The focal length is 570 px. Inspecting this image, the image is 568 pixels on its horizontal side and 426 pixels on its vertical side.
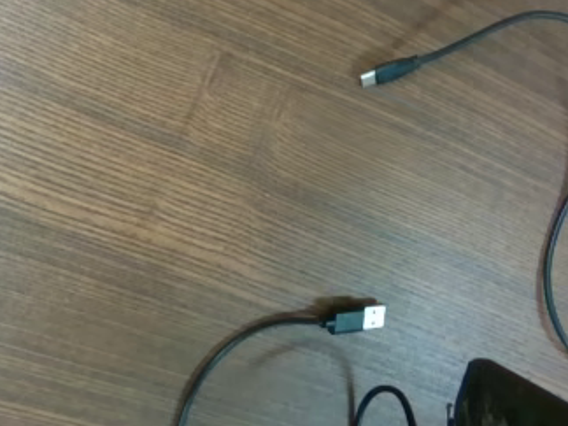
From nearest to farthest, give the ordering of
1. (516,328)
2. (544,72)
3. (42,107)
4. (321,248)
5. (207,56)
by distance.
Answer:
(42,107), (207,56), (321,248), (544,72), (516,328)

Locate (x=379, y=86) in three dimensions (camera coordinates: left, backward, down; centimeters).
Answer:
(-4.5, -28.5, -6.2)

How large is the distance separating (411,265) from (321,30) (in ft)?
0.419

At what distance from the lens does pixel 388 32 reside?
281 millimetres

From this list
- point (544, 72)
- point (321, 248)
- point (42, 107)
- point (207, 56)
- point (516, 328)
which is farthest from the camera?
point (516, 328)

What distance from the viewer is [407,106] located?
0.958 ft

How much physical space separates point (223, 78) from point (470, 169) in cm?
14.0

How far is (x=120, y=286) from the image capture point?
254 millimetres

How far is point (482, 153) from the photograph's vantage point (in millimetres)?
312

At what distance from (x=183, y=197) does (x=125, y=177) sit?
2.8cm

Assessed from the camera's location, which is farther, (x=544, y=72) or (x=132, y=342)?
(x=544, y=72)

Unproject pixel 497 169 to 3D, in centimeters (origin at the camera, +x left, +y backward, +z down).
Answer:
(-10.9, -31.7, -2.4)

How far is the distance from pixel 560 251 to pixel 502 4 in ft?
0.455

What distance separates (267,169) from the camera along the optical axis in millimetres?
270

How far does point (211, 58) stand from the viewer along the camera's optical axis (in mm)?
252

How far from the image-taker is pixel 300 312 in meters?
0.289

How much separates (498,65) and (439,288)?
0.119m

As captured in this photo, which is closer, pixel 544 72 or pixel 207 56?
pixel 207 56

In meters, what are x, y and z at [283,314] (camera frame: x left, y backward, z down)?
(0.002, -0.286, 0.050)

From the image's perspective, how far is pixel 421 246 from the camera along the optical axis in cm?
30.8

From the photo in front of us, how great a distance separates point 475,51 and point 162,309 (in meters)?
0.202

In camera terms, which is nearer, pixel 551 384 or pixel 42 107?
pixel 42 107

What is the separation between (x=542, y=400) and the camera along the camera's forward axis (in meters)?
0.084
